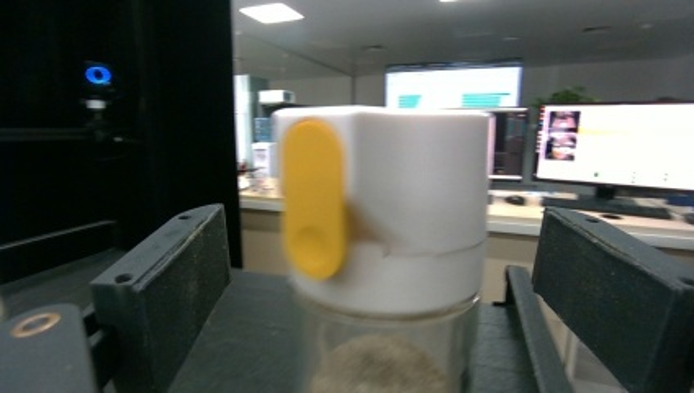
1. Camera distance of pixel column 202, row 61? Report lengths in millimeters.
Approx. 1350 millimeters
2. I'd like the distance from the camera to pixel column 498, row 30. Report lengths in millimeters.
Approx. 4240 millimeters
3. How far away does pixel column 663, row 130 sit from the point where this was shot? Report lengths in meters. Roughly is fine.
Approx. 1.30 meters
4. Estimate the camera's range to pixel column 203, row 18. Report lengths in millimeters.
Approx. 1333 millimeters
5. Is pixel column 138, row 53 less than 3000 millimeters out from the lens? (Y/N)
Y
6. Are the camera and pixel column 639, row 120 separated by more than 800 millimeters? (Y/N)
Y
